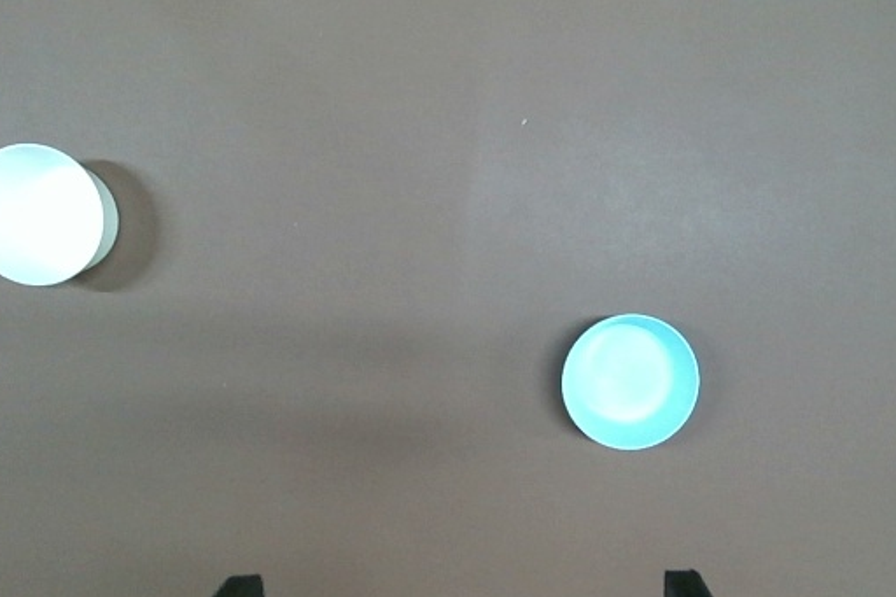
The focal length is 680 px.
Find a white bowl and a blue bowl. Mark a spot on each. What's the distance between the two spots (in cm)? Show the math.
White bowl: pixel (39, 216), depth: about 59.7 cm
Blue bowl: pixel (630, 382), depth: about 62.6 cm
Gap in the image plane: about 55.1 cm
Depth gap = 62.6 - 59.7 = 2.9 cm
Distance = sqrt(gap in the image plane^2 + depth gap^2) = sqrt(55.1^2 + 2.9^2) = 55.2 cm
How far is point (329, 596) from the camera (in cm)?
65.8
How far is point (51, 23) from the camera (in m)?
0.602
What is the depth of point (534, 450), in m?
0.640
